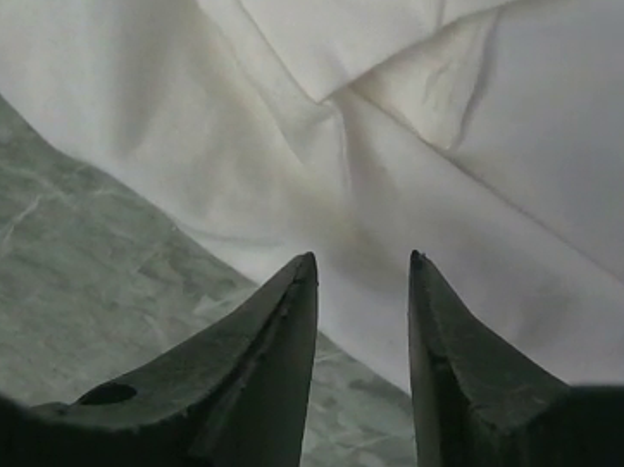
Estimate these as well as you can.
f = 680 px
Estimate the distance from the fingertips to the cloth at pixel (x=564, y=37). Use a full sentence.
The cloth is located 0.070m from the end effector's fingertips.
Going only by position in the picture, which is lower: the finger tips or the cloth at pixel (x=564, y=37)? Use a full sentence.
In the picture, the finger tips appear lower than the cloth at pixel (x=564, y=37).
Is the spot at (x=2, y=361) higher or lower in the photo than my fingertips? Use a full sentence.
The spot at (x=2, y=361) is lower in the photo.
